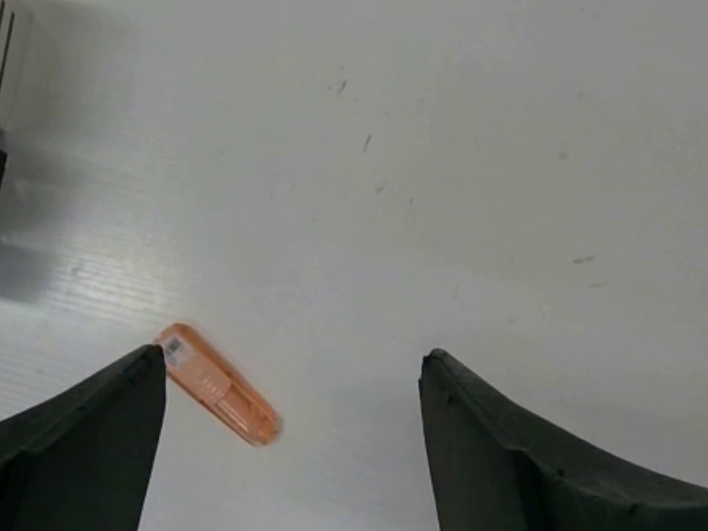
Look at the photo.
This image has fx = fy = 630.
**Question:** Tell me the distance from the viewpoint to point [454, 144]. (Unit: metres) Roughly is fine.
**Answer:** Point [454, 144] sits about 0.39 m away.

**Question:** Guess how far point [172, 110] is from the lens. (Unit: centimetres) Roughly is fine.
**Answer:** Its depth is about 37 cm.

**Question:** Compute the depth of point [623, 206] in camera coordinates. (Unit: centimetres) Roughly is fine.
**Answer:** It's about 40 cm away.

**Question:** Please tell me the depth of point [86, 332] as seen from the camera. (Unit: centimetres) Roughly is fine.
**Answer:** Somewhere near 35 cm.

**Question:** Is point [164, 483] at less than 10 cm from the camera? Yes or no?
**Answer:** no

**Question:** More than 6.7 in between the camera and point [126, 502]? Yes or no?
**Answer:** no

